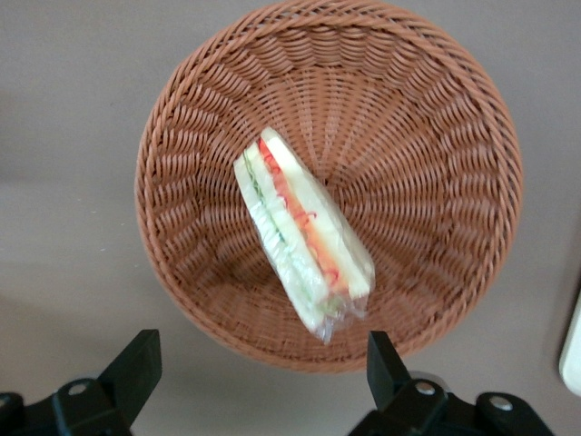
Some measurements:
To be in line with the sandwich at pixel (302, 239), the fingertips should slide 2 cm to the right.
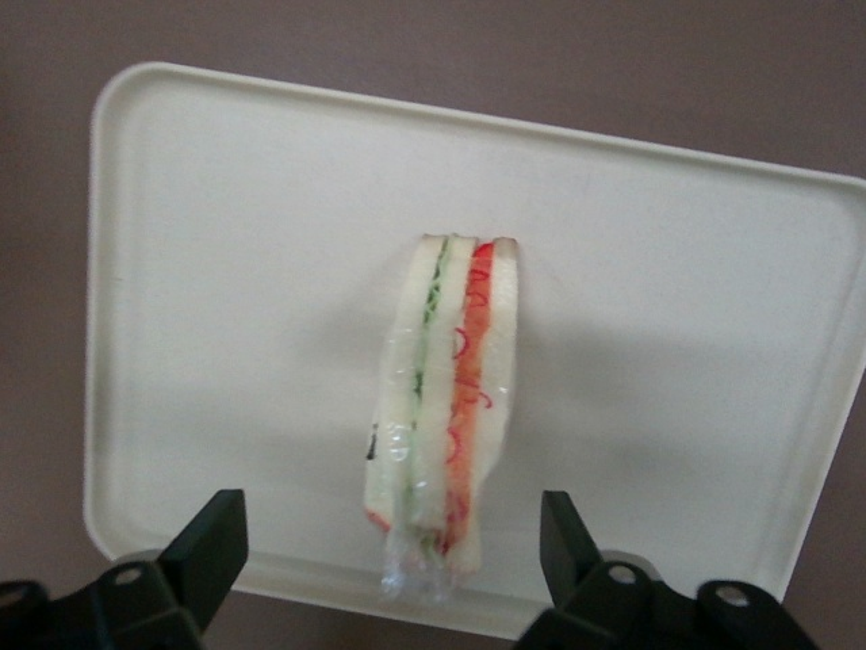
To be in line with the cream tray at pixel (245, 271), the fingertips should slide 8 cm to the left.
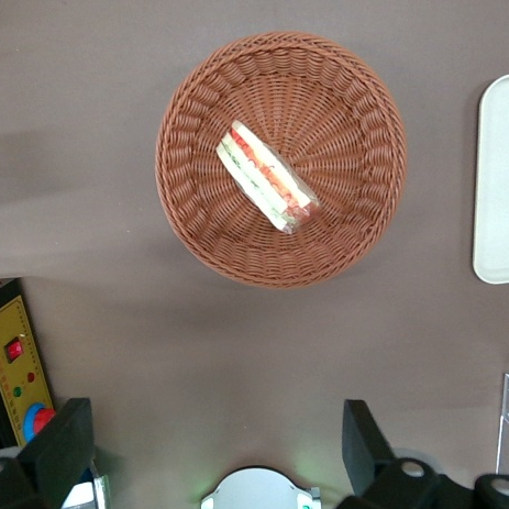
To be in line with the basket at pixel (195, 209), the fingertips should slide 6 cm to the left.
